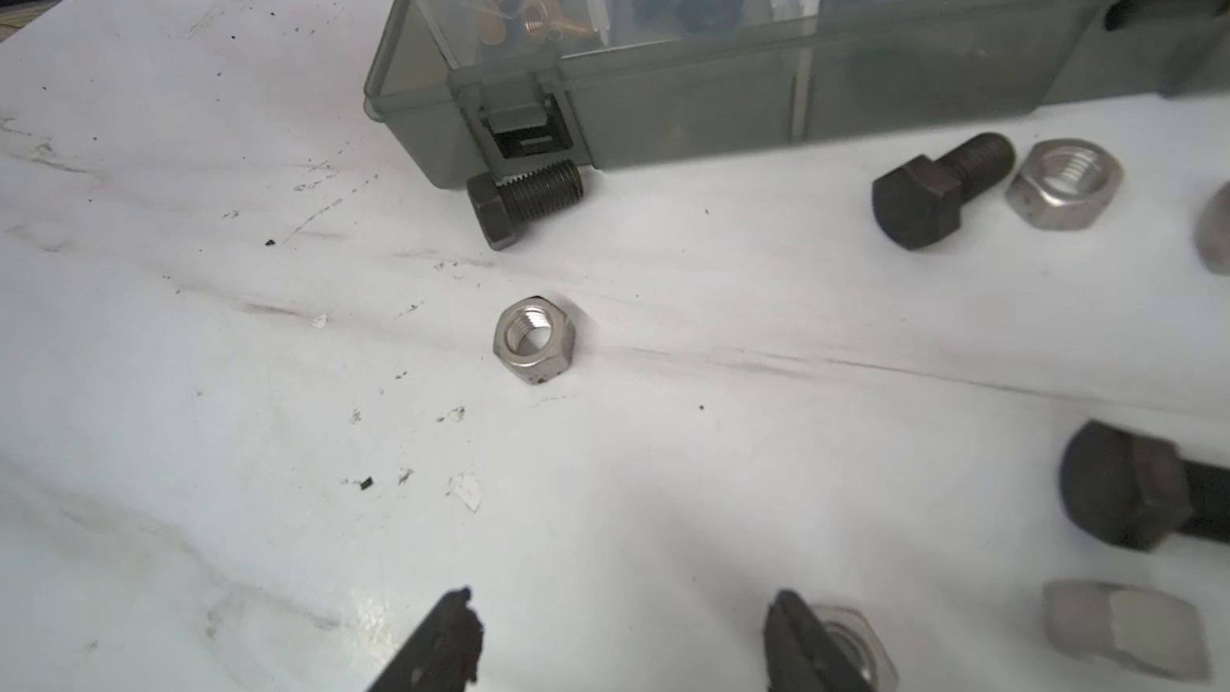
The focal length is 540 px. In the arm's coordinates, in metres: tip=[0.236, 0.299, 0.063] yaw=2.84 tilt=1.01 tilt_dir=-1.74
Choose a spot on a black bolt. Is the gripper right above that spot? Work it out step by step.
Black bolt: at (923, 193)
Spot straight below the gripper: (650, 627)
Error right in the picture ≈ 0.087 m
Error up in the picture ≈ 0.100 m
Picture right, in the arm's axes = (cos(yaw), sin(yaw)) = (cos(2.84), sin(2.84)) = (-0.955, 0.297)
Picture up, in the arm's axes = (-sin(yaw), cos(yaw)) = (-0.297, -0.955)
Move = error right * picture right + error up * picture up = 0.087 * (-0.955, 0.297) + 0.100 * (-0.297, -0.955) = (-0.113, -0.070) m
Target = tip + move = (0.236, 0.299) + (-0.113, -0.070) = (0.123, 0.229) m
Length of the move = sqrt((-0.113)^2 + (-0.070)^2) = 0.133 m
Lined up (within 0.02 m)? 0.133 >= 0.02, so no
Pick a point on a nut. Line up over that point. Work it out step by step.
Nut: at (1060, 193)
Spot straight below the gripper: (650, 627)
Error right in the picture ≈ 0.127 m
Error up in the picture ≈ 0.102 m
Picture right, in the arm's axes = (cos(yaw), sin(yaw)) = (cos(2.84), sin(2.84)) = (-0.955, 0.297)
Picture up, in the arm's axes = (-sin(yaw), cos(yaw)) = (-0.297, -0.955)
Move = error right * picture right + error up * picture up = 0.127 * (-0.955, 0.297) + 0.102 * (-0.297, -0.955) = (-0.152, -0.060) m
Target = tip + move = (0.236, 0.299) + (-0.152, -0.060) = (0.084, 0.239) m
Length of the move = sqrt((-0.152)^2 + (-0.060)^2) = 0.163 m
Lined up already (within 0.02 m)? 0.163 >= 0.02, so no
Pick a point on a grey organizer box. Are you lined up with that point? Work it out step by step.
Grey organizer box: at (1013, 30)
Spot straight below the gripper: (650, 627)
Error right in the picture ≈ 0.116 m
Error up in the picture ≈ 0.137 m
Picture right, in the arm's axes = (cos(yaw), sin(yaw)) = (cos(2.84), sin(2.84)) = (-0.955, 0.297)
Picture up, in the arm's axes = (-sin(yaw), cos(yaw)) = (-0.297, -0.955)
Move = error right * picture right + error up * picture up = 0.116 * (-0.955, 0.297) + 0.137 * (-0.297, -0.955) = (-0.151, -0.096) m
Target = tip + move = (0.236, 0.299) + (-0.151, -0.096) = (0.085, 0.203) m
Length of the move = sqrt((-0.151)^2 + (-0.096)^2) = 0.179 m
Lined up (within 0.02 m)? 0.179 >= 0.02, so no
